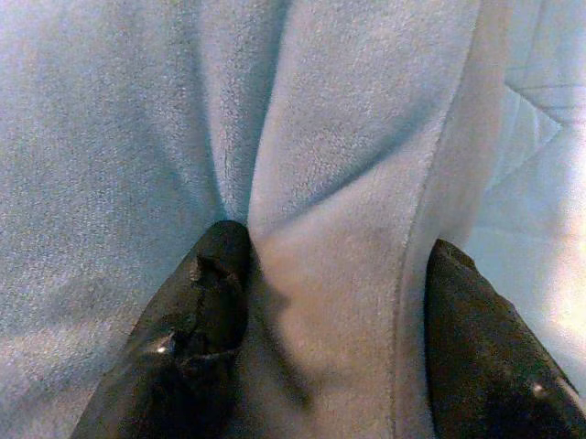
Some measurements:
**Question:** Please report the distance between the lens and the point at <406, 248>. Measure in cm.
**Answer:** approx. 7.6 centimetres

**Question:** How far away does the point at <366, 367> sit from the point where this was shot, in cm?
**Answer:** approx. 7.3 centimetres

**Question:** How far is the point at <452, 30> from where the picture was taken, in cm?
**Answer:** approx. 7.2 centimetres

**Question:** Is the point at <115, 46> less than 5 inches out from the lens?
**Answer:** yes

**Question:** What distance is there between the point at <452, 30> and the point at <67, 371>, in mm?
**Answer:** approx. 103 millimetres

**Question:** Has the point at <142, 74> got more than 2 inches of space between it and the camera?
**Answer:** yes

